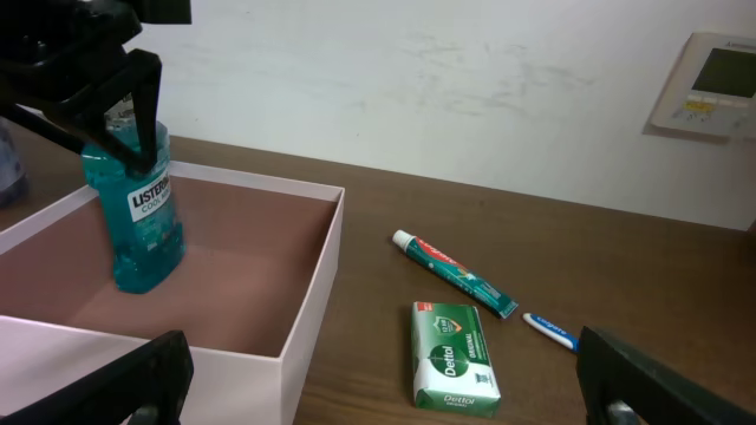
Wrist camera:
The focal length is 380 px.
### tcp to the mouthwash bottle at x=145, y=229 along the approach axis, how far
193 millimeters.

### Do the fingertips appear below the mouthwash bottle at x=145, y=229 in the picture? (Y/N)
Y.

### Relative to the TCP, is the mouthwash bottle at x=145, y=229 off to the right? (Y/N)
N.

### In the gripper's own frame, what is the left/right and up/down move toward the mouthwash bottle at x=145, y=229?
181 millimeters left, then 66 millimeters down.

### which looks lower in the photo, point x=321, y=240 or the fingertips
The fingertips.

